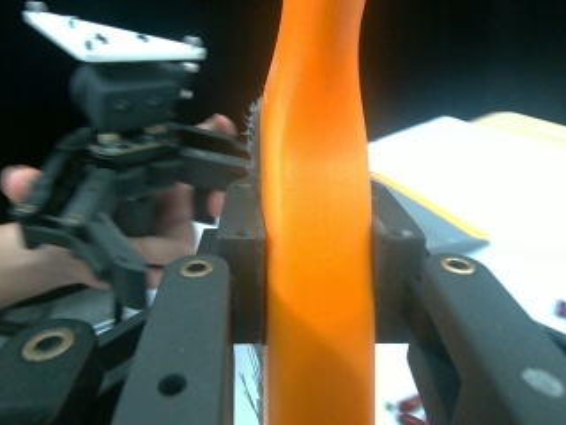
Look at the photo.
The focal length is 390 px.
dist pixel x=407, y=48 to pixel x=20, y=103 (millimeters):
992
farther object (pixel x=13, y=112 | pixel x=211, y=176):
pixel x=13, y=112
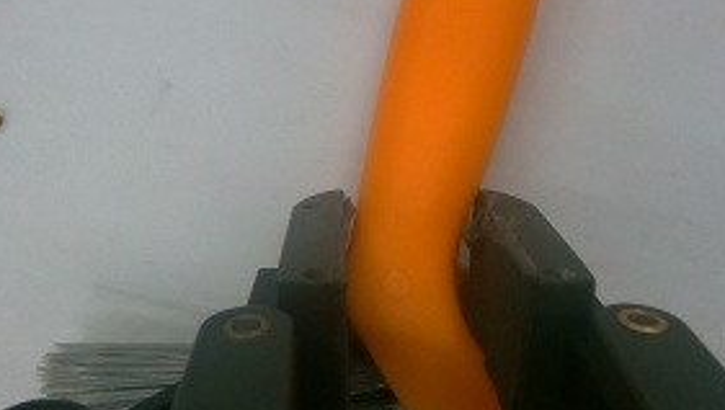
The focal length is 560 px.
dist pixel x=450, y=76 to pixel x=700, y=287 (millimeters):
61
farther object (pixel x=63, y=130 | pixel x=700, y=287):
pixel x=63, y=130
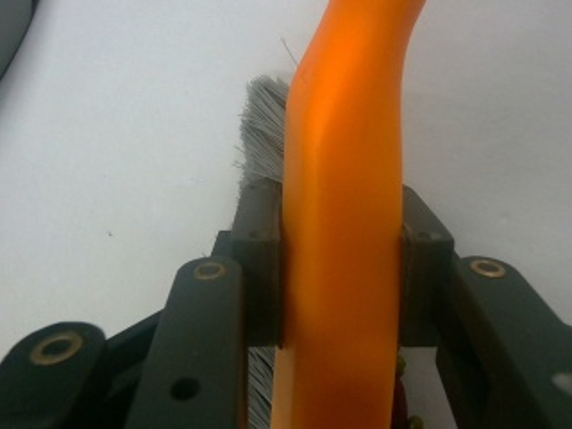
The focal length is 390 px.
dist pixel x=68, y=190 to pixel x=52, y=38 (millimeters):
80
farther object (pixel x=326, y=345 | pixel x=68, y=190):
pixel x=68, y=190
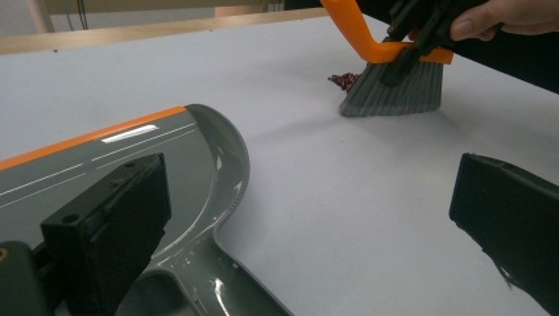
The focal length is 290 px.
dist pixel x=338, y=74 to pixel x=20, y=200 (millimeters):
348
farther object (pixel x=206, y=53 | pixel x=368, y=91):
pixel x=206, y=53
